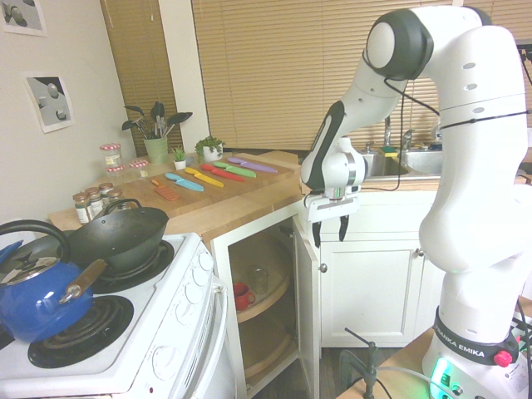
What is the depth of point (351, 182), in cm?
87.6
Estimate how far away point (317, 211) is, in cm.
99.6
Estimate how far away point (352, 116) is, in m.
0.722
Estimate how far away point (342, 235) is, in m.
1.082
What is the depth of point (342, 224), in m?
1.070
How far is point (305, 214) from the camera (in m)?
0.997
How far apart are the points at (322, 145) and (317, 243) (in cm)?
38.5
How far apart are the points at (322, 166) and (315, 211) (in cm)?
19.9
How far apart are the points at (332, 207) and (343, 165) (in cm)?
19.7
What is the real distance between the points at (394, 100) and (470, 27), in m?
0.185
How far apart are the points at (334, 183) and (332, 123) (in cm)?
17.8
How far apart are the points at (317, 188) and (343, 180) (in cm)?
7.2
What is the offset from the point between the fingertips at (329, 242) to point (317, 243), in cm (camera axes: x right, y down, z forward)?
-4.4, 0.0, -2.1
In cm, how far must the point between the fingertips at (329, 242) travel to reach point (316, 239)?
5.4
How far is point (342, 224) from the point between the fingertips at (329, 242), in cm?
7.3
